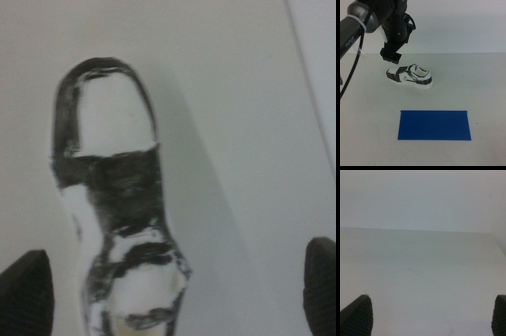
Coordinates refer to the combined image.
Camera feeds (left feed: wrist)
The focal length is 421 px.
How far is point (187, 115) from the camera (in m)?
0.253
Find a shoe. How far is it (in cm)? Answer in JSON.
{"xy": [117, 205], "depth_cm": 19.0}
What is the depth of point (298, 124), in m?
0.288
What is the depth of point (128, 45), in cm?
23.2
